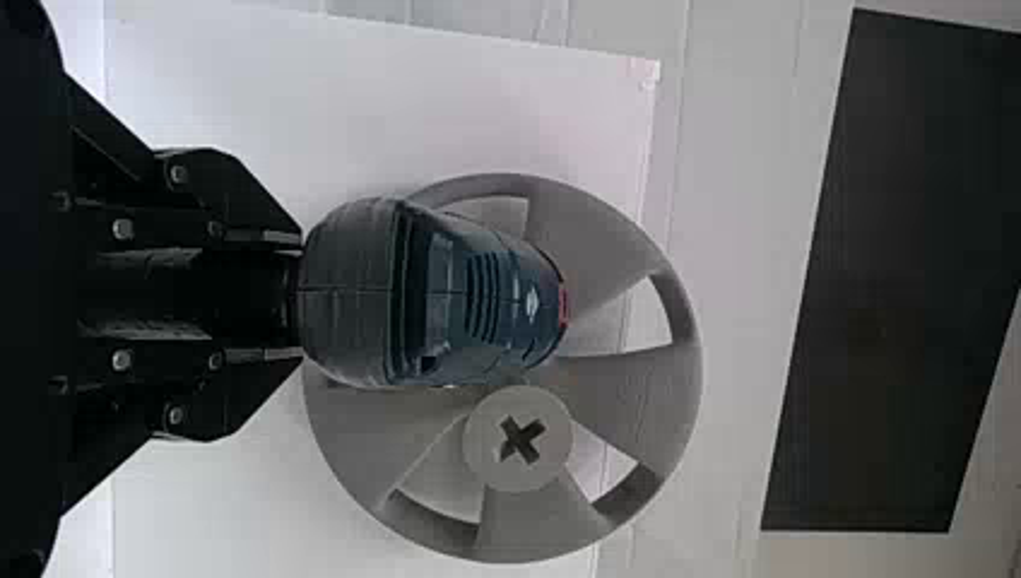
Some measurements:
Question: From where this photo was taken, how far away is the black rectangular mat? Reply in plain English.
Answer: The z-distance from the camera to the black rectangular mat is 118.4 centimeters.

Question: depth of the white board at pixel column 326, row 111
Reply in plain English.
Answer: The depth of the white board at pixel column 326, row 111 is 38.6 centimeters.

